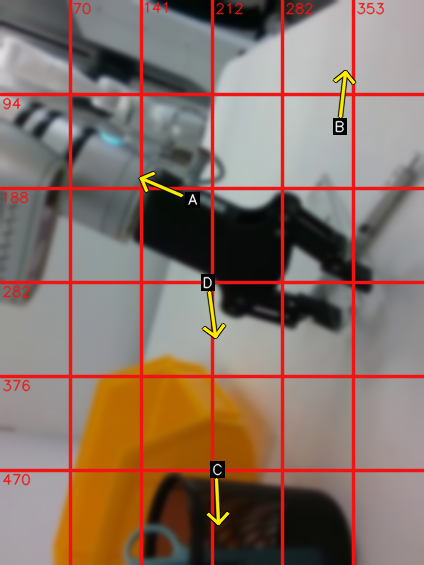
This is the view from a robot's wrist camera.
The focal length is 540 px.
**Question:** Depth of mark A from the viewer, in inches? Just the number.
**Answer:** 11.8

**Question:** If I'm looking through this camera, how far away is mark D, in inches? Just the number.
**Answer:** 23.5

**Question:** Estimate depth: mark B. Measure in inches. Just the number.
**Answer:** 17.9

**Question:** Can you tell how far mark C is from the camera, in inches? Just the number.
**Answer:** 11.6

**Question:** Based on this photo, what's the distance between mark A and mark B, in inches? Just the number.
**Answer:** 9.7

